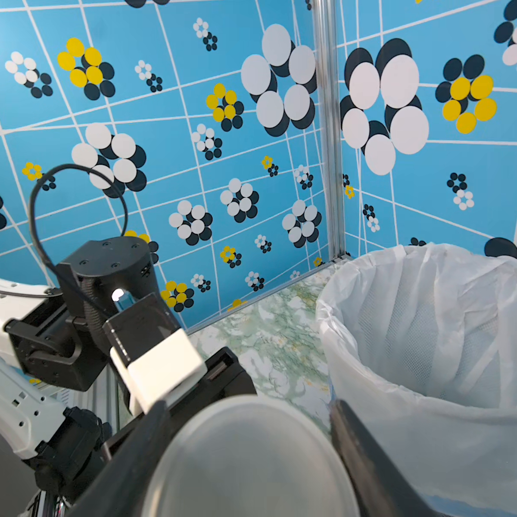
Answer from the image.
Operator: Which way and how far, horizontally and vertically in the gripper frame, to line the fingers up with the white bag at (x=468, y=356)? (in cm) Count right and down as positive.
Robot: (30.8, 20.8)
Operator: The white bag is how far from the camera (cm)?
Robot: 39.7
